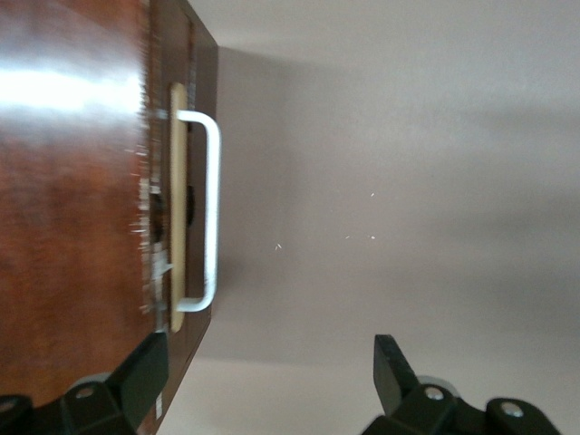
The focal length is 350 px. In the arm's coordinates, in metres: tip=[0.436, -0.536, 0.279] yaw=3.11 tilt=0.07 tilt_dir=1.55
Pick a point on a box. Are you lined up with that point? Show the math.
Box: at (73, 227)
Going straight down, the gripper lands at: (284, 233)
Gap right in the image ≈ -0.134 m
Gap up in the image ≈ 0.049 m
Image right, in the arm's axes = (cos(yaw), sin(yaw)) = (cos(3.11), sin(3.11)) = (-1.000, 0.032)
Image up, in the arm's axes = (-sin(yaw), cos(yaw)) = (-0.032, -1.000)
Move = gap right × image right + gap up × image up = -0.134 × (-1.000, 0.032) + 0.049 × (-0.032, -1.000) = (0.132, -0.053) m
Target = tip + move = (0.436, -0.536) + (0.132, -0.053) = (0.568, -0.589) m
Length of the move = √(0.132² + (-0.053)²) = 0.142 m
Lined up (within 0.02 m)? 0.142 ≥ 0.02, so no
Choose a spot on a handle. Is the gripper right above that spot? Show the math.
Handle: at (210, 208)
Going straight down, the gripper lands at: (284, 233)
Gap right in the image ≈ -0.055 m
Gap up in the image ≈ 0.053 m
Image right, in the arm's axes = (cos(yaw), sin(yaw)) = (cos(3.11), sin(3.11)) = (-1.000, 0.032)
Image up, in the arm's axes = (-sin(yaw), cos(yaw)) = (-0.032, -1.000)
Move = gap right × image right + gap up × image up = -0.055 × (-1.000, 0.032) + 0.053 × (-0.032, -1.000) = (0.053, -0.055) m
Target = tip + move = (0.436, -0.536) + (0.053, -0.055) = (0.489, -0.591) m
Length of the move = √(0.053² + (-0.055)²) = 0.076 m
Lined up (within 0.02 m)? 0.076 ≥ 0.02, so no
